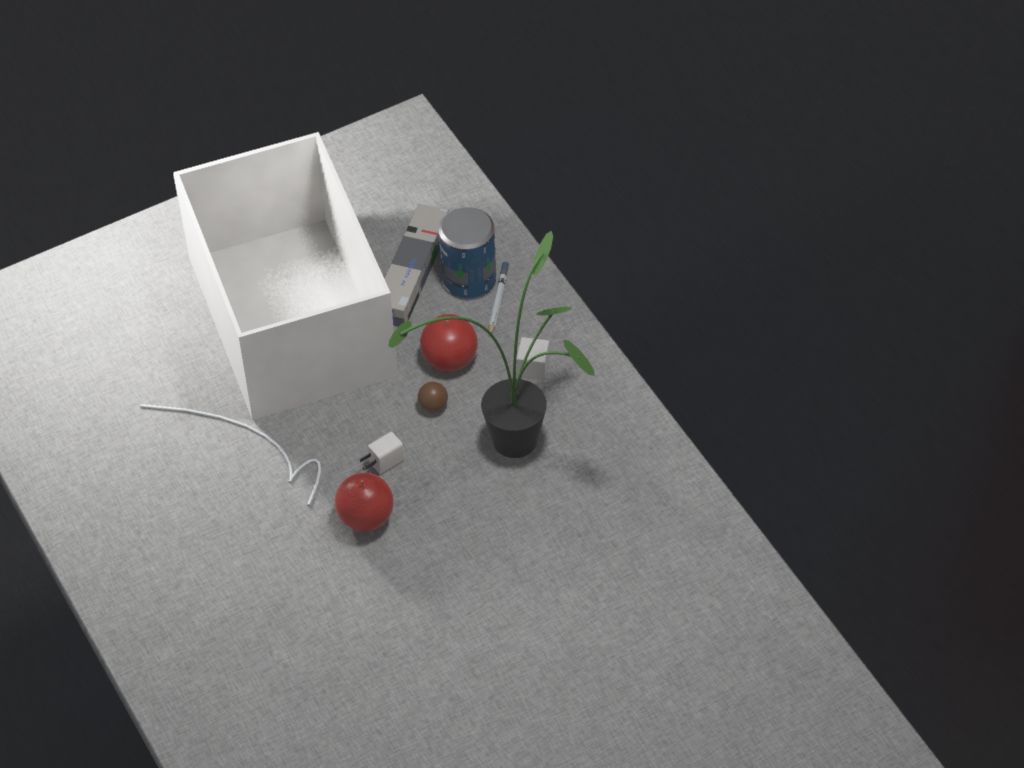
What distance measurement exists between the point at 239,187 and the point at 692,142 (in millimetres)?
1374

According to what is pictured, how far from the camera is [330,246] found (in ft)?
11.44

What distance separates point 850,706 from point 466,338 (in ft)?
2.29

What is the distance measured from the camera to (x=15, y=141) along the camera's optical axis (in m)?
4.62

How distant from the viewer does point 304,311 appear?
11.211ft

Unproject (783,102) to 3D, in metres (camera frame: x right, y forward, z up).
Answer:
(0.495, 4.641, 0.514)

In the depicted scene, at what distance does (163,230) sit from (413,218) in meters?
0.35

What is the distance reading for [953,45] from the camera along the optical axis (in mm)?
4723

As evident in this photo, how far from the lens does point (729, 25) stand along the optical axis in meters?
4.77

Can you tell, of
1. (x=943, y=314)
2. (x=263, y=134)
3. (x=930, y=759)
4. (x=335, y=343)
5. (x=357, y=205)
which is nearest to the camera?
(x=930, y=759)

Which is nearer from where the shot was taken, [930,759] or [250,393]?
[930,759]

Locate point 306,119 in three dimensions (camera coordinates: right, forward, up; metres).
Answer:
(-0.375, 4.639, 0.482)

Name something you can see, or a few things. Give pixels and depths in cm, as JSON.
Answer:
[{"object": "pencil", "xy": [498, 296], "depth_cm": 341.9}, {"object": "ball", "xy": [432, 396], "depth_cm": 328.1}]

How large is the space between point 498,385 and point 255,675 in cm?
48.7

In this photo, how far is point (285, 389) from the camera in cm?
328.7

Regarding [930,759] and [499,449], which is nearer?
[930,759]

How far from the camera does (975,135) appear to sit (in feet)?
15.03

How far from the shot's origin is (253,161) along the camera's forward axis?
3.38 meters
